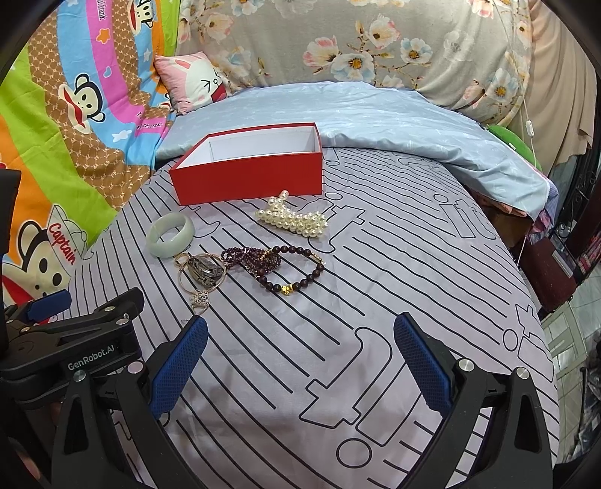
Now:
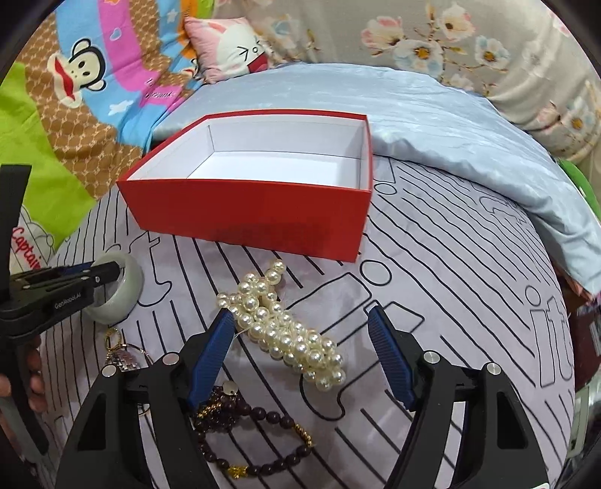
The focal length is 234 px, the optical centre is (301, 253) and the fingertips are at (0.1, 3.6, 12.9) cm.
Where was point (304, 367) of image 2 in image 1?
[308, 228]
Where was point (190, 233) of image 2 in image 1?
[221, 198]
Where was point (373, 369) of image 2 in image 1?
[344, 230]
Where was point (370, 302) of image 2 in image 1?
[333, 206]
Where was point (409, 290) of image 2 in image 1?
[354, 200]
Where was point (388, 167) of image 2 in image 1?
[333, 153]
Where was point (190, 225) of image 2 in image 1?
[223, 191]
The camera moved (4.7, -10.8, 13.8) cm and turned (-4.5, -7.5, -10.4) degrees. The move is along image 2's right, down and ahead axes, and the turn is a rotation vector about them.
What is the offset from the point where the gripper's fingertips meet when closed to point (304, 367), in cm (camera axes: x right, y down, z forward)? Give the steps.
In image 1: (308, 228)
Lens distortion: small
Corrected for the turn = (308, 228) rotated by (4.5, 7.5, 10.4) degrees = (345, 213)
Disparity in y = 213 - 367 = -154 px
Pixels from centre = 213 - 253 = -40 px
Depth = (focal length * move down - pixels from centre * move ahead) / disparity = (234 * (-10.8) - (-40) * 13.8) / (-154) = (-2527.2 - (-552)) / (-154) = -1975.2 / (-154) = 12.8 cm
Right of the camera ≈ 0.2 cm
Down from the camera ≈ 6.8 cm
From the fingertips = (right, down, depth) - fingertips = (0.2, 6.8, 12.8) - (0.1, 3.6, 12.9) = (0.1, 3.2, -0.1) cm
Would the fingertips close on that exact spot? no
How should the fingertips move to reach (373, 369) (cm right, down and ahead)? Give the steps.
In image 1: (344, 230)
Lens distortion: too large to triangulate
Depth ≈ 12.7 cm
Right of the camera ≈ 4.5 cm
Down from the camera ≈ 7.2 cm
From the fingertips = (right, down, depth) - fingertips = (4.5, 7.2, 12.7) - (0.1, 3.6, 12.9) = (4.4, 3.6, -0.2) cm
Would the fingertips close on that exact spot? no
